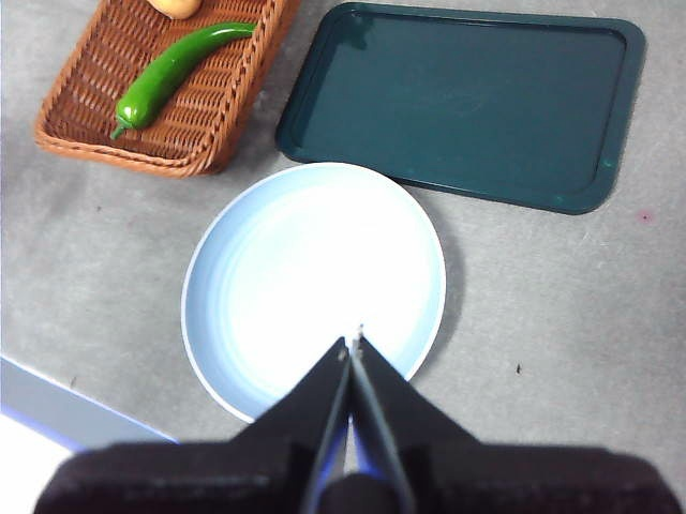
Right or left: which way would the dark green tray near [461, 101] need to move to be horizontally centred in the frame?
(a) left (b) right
a
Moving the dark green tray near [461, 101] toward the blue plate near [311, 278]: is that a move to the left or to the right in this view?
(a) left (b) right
a
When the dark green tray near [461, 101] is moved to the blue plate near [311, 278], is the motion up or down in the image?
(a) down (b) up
a
